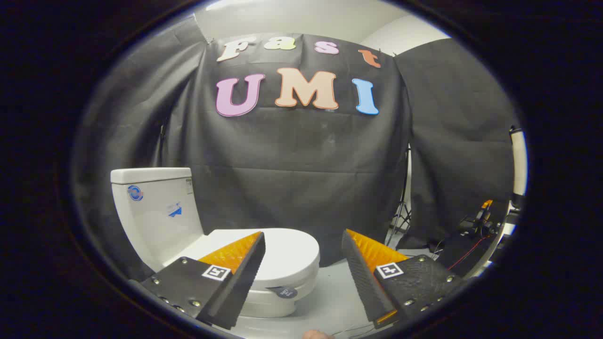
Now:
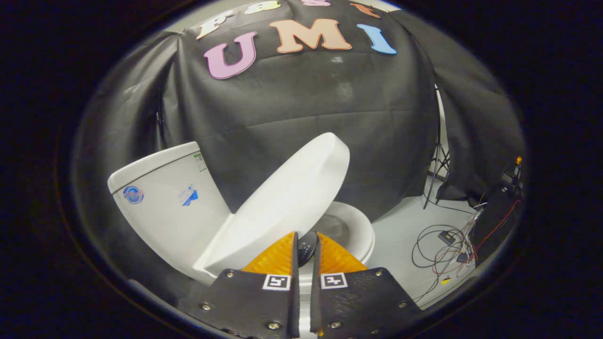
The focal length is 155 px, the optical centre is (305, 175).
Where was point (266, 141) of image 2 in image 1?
[246, 183]
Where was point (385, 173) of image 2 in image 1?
[344, 225]
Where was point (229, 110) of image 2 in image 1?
[222, 148]
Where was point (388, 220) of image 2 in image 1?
[345, 267]
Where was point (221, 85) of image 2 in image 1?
[221, 122]
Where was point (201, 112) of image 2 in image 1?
[199, 142]
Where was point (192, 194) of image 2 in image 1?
[178, 209]
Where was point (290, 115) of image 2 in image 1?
[270, 165]
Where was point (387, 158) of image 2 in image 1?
[347, 213]
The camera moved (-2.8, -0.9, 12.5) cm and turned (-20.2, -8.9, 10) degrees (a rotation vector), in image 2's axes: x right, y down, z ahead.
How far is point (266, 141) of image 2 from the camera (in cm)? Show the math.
Match in image 1: (246, 183)
Lens distortion: too large to triangulate
Estimated depth ≈ 71.6 cm
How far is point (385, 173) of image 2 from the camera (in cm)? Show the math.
Match in image 1: (344, 225)
Lens distortion: too large to triangulate
Estimated depth ≈ 73.8 cm
